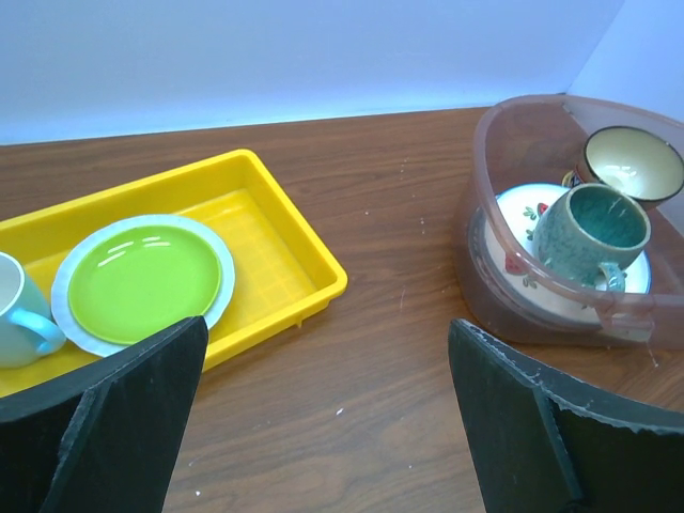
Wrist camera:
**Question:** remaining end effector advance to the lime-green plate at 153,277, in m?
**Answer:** 0.209 m in the pointing direction.

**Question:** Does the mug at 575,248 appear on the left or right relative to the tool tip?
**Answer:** Right, no doubt.

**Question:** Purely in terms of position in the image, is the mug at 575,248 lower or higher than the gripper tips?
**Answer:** In the image, the mug at 575,248 appears higher than the gripper tips.

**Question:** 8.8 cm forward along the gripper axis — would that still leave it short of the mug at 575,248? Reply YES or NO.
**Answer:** YES

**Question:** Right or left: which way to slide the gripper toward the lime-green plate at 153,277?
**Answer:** My answer: left.

